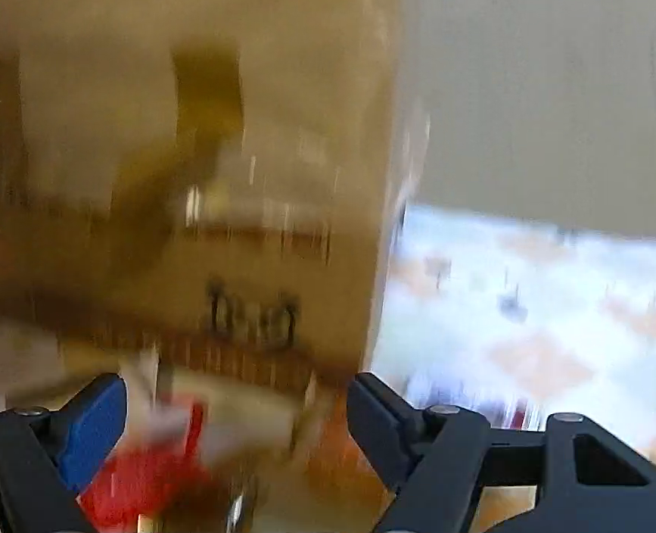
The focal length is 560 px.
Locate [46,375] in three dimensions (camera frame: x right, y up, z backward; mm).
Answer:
(-152, -61, -278)

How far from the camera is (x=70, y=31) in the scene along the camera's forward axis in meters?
0.200

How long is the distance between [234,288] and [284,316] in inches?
1.01

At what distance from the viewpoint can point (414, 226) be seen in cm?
46.0

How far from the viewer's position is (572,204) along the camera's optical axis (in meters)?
1.446

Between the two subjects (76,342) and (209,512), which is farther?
(76,342)

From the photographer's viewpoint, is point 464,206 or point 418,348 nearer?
point 418,348

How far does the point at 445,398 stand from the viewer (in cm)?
28.6

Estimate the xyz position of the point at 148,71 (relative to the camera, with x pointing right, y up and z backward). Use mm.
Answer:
(-68, 76, -202)

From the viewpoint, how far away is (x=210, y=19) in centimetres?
18.7

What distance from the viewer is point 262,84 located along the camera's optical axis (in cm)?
19.6

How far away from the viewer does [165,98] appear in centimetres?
20.7

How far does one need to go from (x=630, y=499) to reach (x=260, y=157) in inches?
6.94

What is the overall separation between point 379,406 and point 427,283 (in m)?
0.279

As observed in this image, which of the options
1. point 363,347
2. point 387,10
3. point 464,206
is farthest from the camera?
point 464,206

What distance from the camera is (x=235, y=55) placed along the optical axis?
0.192 m

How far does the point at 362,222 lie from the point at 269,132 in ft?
0.161

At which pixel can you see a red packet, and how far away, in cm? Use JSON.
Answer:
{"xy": [155, 480], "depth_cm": 21.0}
